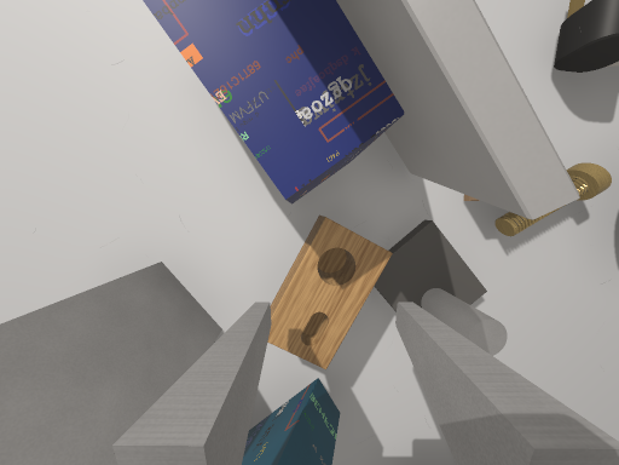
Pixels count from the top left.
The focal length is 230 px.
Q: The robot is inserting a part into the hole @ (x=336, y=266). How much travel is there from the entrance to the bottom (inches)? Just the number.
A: 1.1
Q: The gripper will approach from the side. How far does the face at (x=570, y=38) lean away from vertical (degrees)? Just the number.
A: 2
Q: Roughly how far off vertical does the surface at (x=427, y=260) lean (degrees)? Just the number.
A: 90
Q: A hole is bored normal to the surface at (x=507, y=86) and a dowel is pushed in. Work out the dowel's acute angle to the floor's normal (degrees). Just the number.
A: 21
